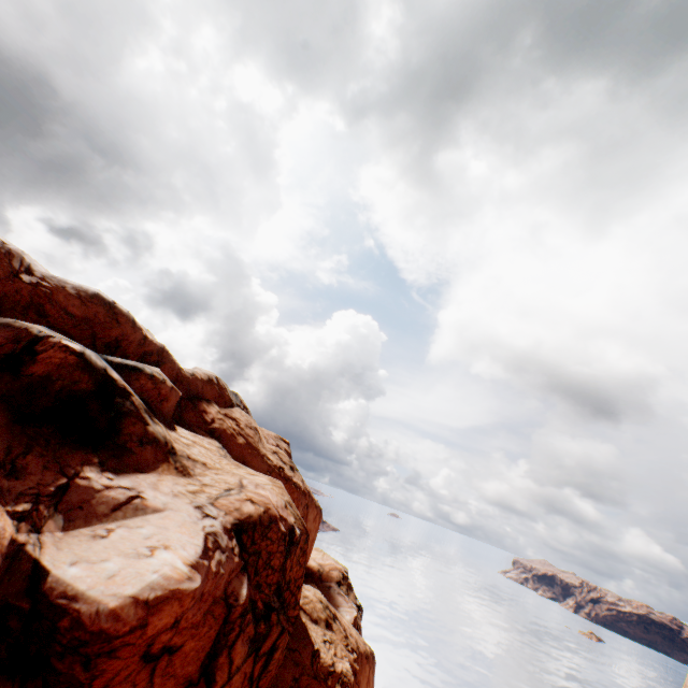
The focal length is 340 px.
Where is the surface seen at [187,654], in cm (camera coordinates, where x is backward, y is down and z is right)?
(-1233, 1111, -561)

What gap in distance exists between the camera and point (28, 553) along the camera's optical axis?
1085cm

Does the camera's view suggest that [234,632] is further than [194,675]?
Yes

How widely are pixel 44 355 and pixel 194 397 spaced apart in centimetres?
1496

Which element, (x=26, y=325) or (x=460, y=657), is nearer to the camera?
(x=26, y=325)

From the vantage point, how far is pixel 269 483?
22.9 m

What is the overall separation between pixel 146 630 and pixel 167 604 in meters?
0.77

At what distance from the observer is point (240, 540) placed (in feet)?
54.9

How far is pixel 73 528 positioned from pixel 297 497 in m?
23.0

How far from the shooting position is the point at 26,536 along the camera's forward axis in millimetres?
11156

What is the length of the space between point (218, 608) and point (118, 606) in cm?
465

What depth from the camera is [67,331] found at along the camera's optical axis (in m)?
21.3

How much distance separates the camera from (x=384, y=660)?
193 feet

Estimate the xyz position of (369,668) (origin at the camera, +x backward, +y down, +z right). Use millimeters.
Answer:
(-28078, 26455, 2062)

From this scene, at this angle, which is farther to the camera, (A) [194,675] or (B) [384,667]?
(B) [384,667]

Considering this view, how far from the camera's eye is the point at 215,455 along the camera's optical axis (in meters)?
24.3

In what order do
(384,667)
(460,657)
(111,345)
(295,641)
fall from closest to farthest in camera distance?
(295,641), (111,345), (384,667), (460,657)

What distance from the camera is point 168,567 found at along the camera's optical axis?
39.5ft

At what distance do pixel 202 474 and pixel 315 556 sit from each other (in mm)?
32334

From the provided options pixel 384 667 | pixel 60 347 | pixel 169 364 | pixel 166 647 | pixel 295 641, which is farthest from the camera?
pixel 384 667

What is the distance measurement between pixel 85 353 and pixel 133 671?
13551 mm

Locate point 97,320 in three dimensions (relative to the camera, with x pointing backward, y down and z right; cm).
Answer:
(-2231, -150, -1600)

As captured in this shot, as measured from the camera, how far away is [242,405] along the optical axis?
38.9m
